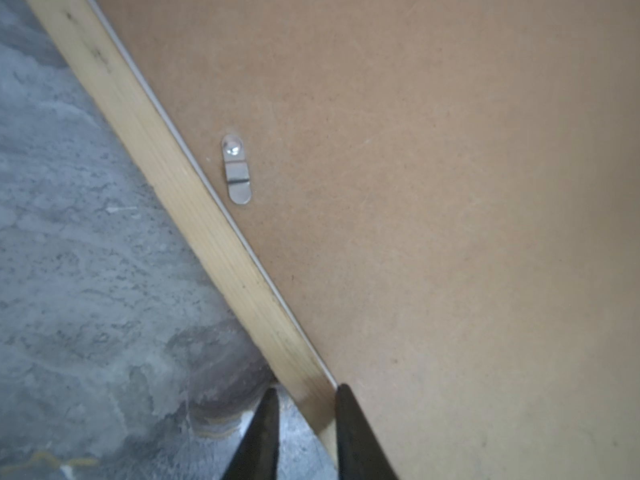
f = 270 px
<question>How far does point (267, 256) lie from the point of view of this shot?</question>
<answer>10.0 cm</answer>
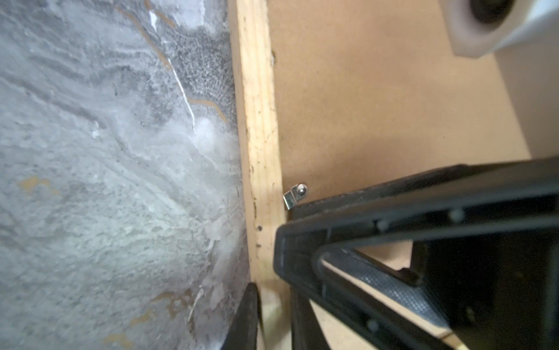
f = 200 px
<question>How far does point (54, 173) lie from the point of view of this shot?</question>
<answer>7.9 cm</answer>
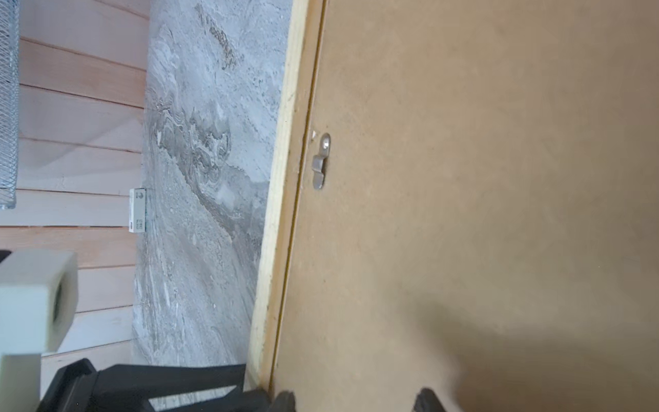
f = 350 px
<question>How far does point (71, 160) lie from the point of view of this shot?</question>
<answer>54.5 cm</answer>
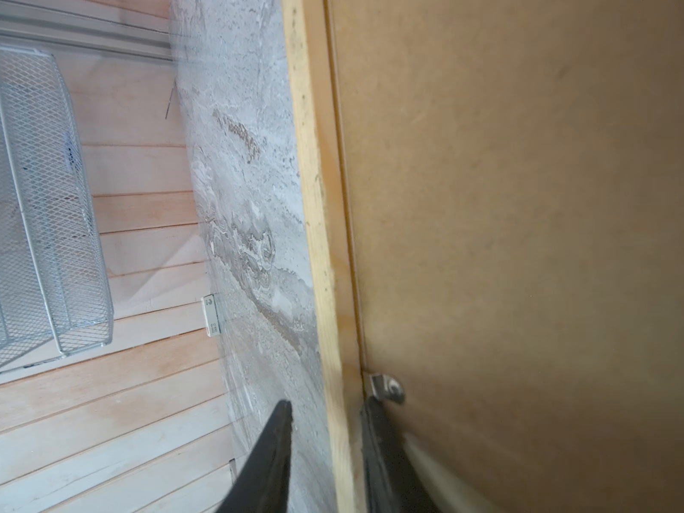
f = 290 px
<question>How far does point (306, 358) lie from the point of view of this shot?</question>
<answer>16.6 cm</answer>
